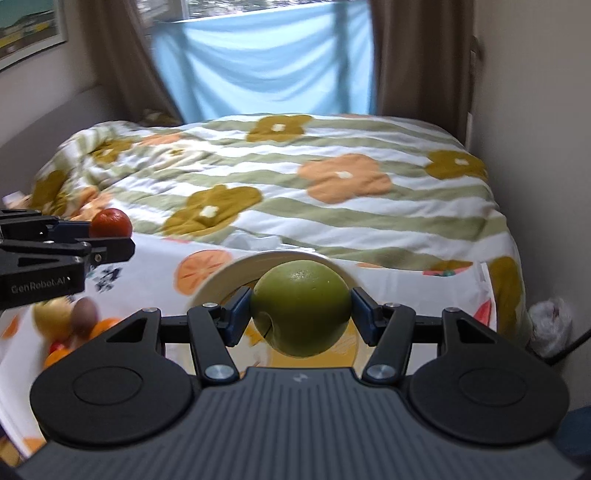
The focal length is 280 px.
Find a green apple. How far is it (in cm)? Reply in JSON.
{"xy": [301, 308], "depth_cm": 11.4}
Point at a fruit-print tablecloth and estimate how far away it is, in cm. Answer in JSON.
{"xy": [155, 273], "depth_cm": 35.1}
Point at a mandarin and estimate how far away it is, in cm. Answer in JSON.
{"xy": [111, 222], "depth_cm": 16.3}
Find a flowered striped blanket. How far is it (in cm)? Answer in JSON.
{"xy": [295, 184], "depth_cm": 79.9}
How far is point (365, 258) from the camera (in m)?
0.56
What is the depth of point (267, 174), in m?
0.86
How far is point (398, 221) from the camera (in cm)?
64.9
